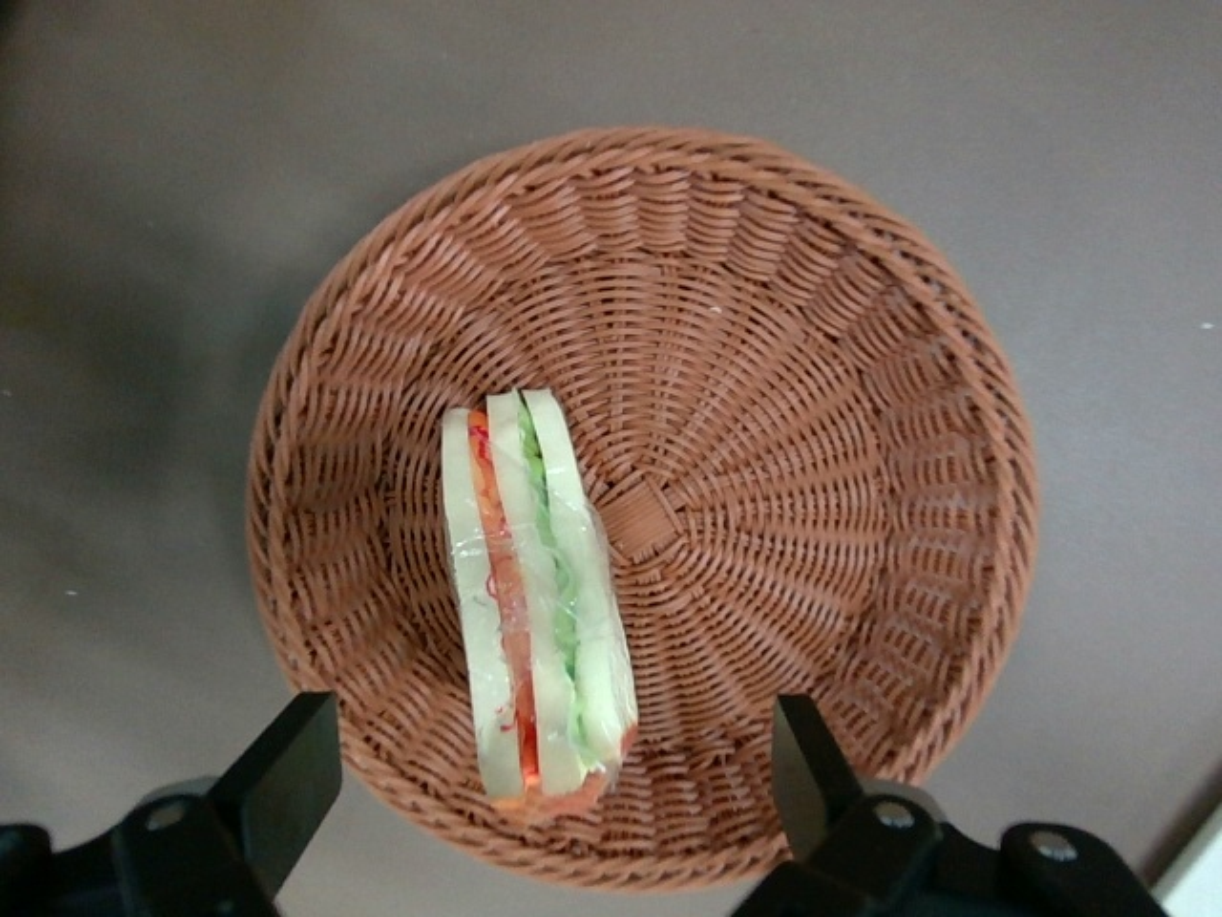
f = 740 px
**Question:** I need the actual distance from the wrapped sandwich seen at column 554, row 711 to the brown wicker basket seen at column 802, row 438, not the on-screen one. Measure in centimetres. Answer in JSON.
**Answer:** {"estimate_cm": 15.3}

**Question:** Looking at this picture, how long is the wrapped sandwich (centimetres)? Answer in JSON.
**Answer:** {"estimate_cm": 15.3}

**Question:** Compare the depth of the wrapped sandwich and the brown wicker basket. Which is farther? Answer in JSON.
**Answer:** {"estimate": "brown wicker basket"}

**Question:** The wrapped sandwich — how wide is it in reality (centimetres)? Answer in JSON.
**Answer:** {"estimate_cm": 5.0}

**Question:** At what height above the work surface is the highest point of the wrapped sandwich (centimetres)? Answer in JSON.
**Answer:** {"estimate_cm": 12.4}

